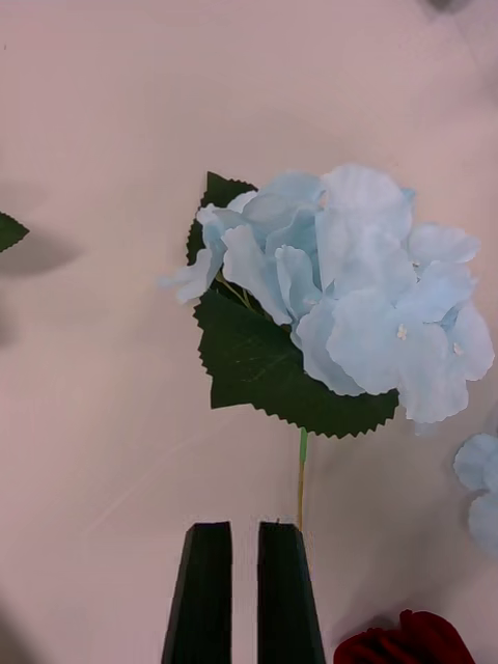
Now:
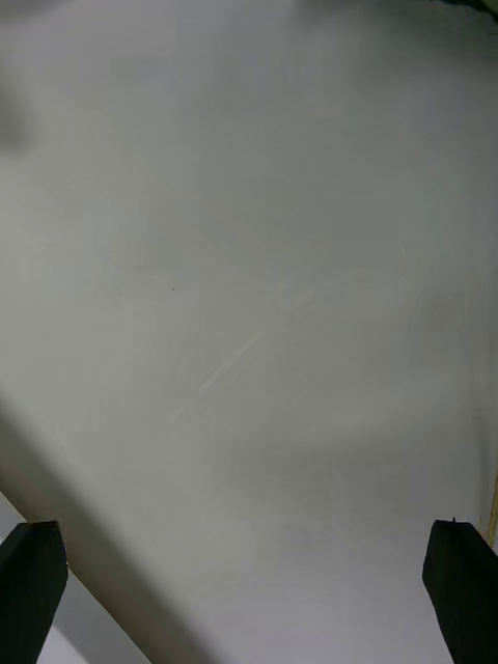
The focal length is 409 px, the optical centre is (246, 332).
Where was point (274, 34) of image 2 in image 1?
[169, 302]
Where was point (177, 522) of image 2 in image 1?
[79, 619]
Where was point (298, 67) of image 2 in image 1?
[181, 319]
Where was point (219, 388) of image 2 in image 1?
[122, 507]
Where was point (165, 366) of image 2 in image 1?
[84, 492]
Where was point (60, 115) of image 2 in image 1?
[30, 328]
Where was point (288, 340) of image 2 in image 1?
[171, 473]
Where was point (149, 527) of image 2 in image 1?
[54, 627]
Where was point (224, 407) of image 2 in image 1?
[125, 520]
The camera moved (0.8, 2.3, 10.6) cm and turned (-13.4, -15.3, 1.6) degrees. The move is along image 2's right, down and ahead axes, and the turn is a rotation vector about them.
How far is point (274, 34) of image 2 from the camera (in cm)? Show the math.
Match in image 1: (169, 302)
Lens distortion: small
Without the rotation = (169, 302) rotated by (13.4, 15.3, -1.6) degrees = (276, 204)
Parallax in y = 204 − 34 = 170 px
Pixels from centre = 204 − 332 = -128 px
Depth = (focal length × move down − pixels from centre × move ahead) ÷ parallax = (409 × 2.3 − (-128) × 10.6) ÷ 170 = (940.7 − (-1356.8)) ÷ 170 = 2297.5 ÷ 170 = 13.5 cm
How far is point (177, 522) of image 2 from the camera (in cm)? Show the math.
Match in image 1: (79, 619)
Lens distortion: too large to triangulate
Estimated depth ≈ 19.8 cm
